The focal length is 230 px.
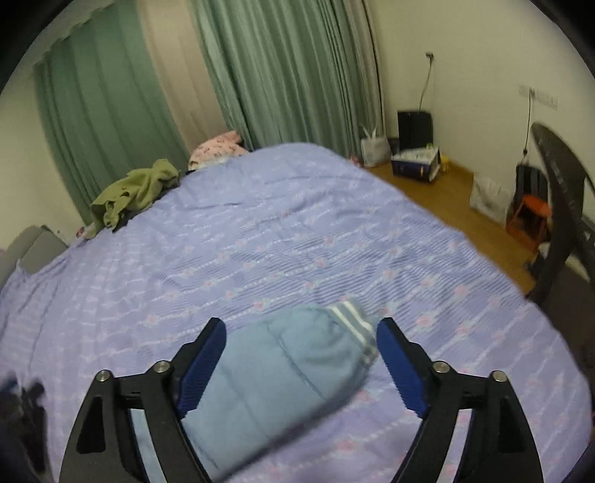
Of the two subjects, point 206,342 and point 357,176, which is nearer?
point 206,342

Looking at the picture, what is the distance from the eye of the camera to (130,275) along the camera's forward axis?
0.47 m

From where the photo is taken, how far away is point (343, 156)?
2.04 m

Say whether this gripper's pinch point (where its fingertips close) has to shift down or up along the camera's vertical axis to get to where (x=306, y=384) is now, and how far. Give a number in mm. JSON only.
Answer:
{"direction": "down", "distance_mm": 103}

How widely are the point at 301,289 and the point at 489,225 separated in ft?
4.72

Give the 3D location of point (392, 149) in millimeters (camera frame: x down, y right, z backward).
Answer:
(-1059, 910, -1994)

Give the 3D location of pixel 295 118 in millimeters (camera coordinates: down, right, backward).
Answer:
(-1154, -49, -1694)

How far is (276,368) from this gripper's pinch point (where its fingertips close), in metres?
0.15

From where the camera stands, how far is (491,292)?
0.913 feet

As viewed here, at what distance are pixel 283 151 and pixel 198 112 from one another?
1061mm

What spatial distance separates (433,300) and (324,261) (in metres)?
0.20

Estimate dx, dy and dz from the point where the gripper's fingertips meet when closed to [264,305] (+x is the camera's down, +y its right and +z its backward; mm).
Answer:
(41, -57, -217)

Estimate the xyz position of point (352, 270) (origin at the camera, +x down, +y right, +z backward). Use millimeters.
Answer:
(25, 85, -375)

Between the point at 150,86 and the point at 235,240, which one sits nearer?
the point at 235,240

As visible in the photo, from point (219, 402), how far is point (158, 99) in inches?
80.36

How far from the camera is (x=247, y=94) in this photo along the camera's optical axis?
4.710 feet

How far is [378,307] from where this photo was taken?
12.26 inches

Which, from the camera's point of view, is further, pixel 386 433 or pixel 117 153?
pixel 117 153

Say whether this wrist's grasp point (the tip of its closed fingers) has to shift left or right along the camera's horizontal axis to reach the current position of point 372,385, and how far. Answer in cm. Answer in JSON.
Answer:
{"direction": "right", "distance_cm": 8.1}

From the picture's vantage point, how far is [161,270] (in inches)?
18.10

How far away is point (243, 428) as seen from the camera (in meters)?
0.19

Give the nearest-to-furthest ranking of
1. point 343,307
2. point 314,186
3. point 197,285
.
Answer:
point 343,307, point 197,285, point 314,186

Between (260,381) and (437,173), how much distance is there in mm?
2042

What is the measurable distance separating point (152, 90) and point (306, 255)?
193.1 centimetres

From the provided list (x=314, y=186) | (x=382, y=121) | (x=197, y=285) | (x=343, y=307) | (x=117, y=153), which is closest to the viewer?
(x=343, y=307)

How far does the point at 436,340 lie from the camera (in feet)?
0.82

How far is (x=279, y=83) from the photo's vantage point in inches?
57.39
